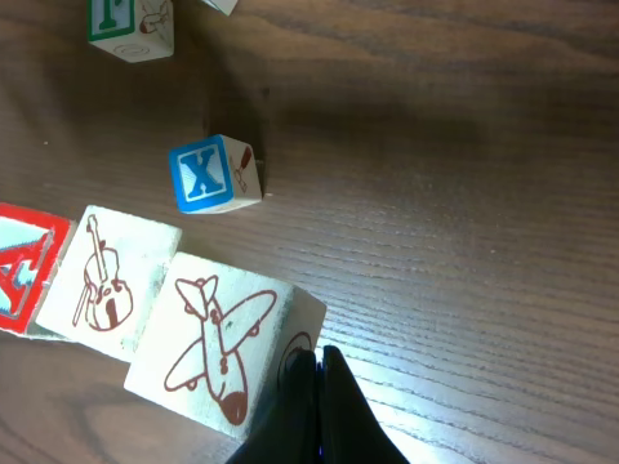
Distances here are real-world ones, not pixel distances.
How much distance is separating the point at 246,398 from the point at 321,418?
19 mm

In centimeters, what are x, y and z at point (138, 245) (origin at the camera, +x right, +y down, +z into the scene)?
(-4.1, 0.3, 10.1)

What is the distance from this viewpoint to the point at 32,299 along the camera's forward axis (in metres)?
0.104

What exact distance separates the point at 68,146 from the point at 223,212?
113 millimetres

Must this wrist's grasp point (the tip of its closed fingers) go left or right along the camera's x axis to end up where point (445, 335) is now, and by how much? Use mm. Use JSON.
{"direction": "right", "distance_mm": 60}

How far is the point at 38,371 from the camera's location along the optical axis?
26.2 centimetres

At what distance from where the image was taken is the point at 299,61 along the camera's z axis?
0.200 m

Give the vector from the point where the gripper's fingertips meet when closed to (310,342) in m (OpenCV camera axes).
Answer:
(0.001, -0.008, 0.004)

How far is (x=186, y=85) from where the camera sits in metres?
0.220

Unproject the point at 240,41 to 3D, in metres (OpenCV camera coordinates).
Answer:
(-0.035, -0.096, 0.209)

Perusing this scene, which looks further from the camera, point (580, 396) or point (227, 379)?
point (580, 396)

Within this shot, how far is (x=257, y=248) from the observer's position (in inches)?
8.30

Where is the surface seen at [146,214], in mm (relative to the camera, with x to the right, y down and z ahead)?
(-91, -10, 231)

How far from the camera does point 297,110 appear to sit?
0.201 metres

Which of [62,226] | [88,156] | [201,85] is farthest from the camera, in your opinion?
[88,156]

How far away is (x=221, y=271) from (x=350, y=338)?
0.390 ft

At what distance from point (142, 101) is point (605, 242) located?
0.232 m

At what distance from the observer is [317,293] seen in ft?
0.661

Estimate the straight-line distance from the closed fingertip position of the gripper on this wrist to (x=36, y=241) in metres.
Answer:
0.079

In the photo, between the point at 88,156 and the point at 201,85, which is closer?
the point at 201,85

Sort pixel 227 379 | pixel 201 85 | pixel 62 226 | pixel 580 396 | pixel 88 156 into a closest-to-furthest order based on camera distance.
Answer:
1. pixel 227 379
2. pixel 62 226
3. pixel 580 396
4. pixel 201 85
5. pixel 88 156

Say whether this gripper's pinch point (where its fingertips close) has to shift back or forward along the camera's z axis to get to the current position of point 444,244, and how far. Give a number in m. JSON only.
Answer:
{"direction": "forward", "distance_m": 0.088}

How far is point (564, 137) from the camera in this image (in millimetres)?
167

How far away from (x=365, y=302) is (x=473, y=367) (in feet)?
0.177

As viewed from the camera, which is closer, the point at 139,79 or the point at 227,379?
the point at 227,379

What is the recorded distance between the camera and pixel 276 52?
204 mm

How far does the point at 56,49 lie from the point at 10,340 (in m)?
0.187
